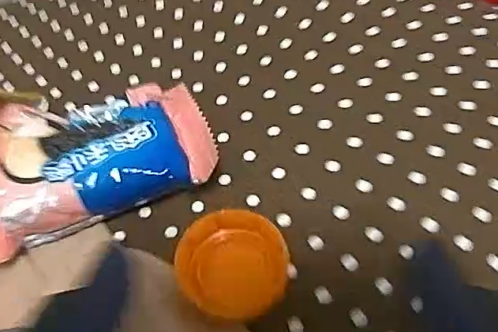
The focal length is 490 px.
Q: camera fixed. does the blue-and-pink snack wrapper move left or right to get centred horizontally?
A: Right
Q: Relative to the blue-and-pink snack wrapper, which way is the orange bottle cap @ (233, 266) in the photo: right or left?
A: Right
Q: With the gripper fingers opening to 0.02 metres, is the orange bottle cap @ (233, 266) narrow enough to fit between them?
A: No
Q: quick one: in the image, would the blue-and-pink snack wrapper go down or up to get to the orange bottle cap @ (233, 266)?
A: Down
